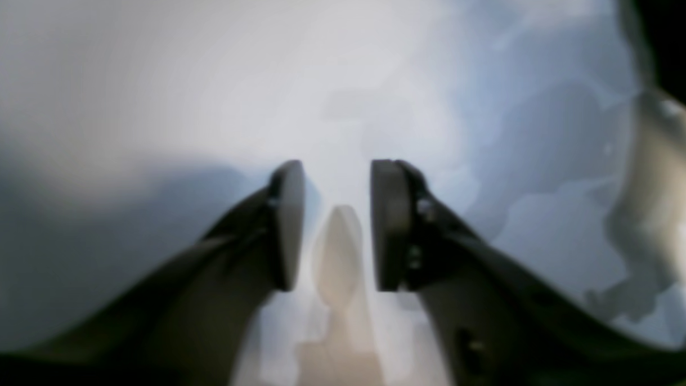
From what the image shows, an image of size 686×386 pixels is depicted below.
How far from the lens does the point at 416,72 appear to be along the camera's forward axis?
0.461 feet

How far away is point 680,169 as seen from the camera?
126 mm

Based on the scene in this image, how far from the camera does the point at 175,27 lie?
15.7 centimetres

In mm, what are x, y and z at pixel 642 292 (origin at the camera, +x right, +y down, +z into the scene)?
(123, 41, 123)

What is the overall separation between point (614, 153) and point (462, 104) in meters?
0.07

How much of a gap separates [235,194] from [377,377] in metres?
0.10

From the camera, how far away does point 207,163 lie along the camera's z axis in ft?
0.48

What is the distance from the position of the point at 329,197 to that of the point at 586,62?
0.13m

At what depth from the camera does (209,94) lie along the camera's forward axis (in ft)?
0.49

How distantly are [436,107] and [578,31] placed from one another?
7.1cm

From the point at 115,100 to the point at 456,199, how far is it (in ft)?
0.57

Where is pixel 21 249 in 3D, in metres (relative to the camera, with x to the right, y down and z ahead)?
(-0.164, 0.029, 0.152)

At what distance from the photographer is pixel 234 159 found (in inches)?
5.73

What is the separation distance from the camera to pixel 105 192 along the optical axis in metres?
0.15

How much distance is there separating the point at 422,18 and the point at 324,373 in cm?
16.6

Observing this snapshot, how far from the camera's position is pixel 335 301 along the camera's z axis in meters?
0.13

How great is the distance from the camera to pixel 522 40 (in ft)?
0.45

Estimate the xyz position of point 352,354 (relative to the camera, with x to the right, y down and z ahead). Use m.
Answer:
(0.004, 0.070, 0.131)
